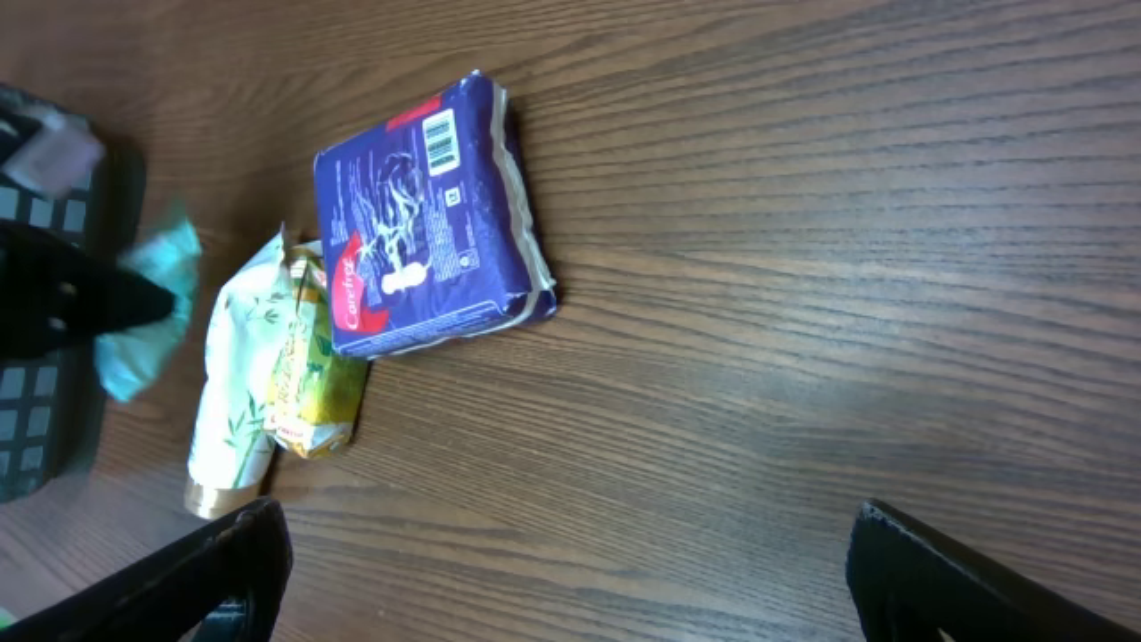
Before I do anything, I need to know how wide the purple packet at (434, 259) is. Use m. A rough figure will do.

0.12

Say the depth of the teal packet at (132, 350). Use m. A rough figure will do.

0.36

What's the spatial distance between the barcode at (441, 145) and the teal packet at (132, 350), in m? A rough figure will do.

0.24

